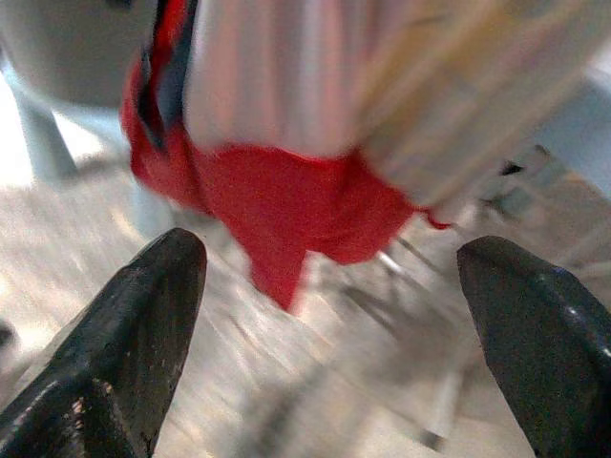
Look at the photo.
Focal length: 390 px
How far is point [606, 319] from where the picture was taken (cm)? 6.1 cm.
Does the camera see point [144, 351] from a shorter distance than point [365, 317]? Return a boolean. True
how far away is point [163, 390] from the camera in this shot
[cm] 7.3 cm.
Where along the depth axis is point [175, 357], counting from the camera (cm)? 7.9 cm.
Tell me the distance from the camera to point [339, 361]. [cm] 81.1 cm.
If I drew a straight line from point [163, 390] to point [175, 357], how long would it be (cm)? 0.7 cm.
